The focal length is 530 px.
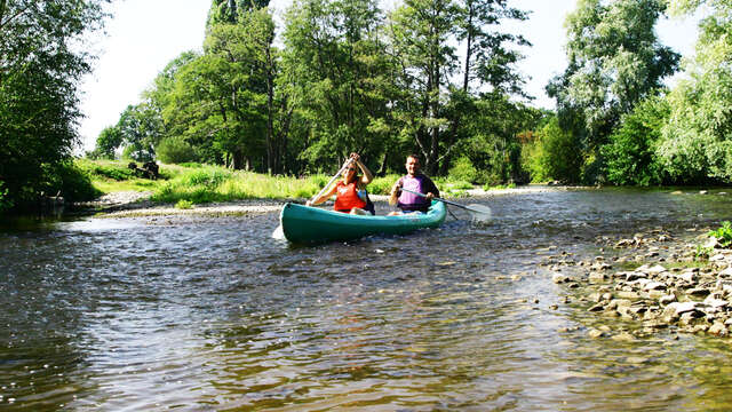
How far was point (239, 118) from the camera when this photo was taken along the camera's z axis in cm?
4250

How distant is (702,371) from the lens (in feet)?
10.7

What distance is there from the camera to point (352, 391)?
3.10 m

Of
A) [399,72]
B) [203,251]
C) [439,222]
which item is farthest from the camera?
[399,72]

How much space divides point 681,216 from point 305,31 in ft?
94.0

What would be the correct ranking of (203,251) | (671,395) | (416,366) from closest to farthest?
(671,395) < (416,366) < (203,251)

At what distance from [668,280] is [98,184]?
29444 millimetres

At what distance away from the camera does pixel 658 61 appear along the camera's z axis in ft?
111

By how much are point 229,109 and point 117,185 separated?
48.3 feet

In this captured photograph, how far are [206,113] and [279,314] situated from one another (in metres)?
39.1

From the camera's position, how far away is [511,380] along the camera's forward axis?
323 centimetres

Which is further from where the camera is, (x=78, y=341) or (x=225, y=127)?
(x=225, y=127)

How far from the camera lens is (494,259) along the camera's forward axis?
7.87m

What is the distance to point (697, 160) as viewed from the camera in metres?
20.9

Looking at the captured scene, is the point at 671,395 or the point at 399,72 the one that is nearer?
the point at 671,395

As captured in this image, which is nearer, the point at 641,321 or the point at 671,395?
the point at 671,395

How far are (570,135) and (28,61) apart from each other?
3345cm

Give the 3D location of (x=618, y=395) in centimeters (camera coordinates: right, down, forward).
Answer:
(141, 106, 295)

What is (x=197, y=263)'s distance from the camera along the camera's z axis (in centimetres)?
813

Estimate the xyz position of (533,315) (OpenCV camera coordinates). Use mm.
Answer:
(1493, 974, 4707)

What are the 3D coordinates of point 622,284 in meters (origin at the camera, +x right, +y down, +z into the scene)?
(2.76, 0.84, 5.67)

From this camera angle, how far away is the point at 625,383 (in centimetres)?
311

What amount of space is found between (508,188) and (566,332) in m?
30.2
